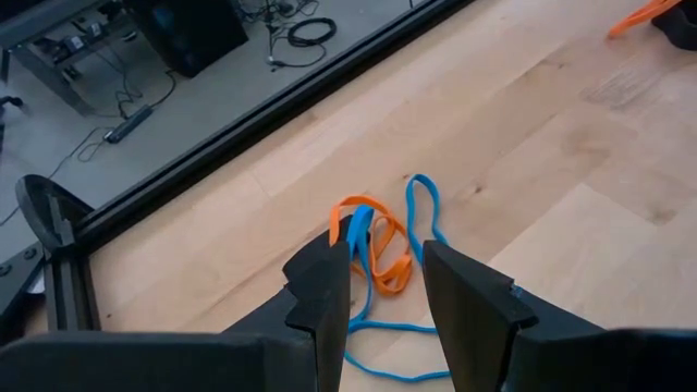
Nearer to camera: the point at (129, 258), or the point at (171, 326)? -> The point at (171, 326), it seems.
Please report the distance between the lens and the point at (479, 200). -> 23.1 centimeters or so.
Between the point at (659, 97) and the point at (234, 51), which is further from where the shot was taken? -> I think the point at (234, 51).
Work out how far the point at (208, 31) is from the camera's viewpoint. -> Approximately 200.4 centimeters.
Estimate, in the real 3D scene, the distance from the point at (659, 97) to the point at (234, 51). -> Just about 221.5 centimeters.
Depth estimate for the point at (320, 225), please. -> Depth: 25.1 centimeters.
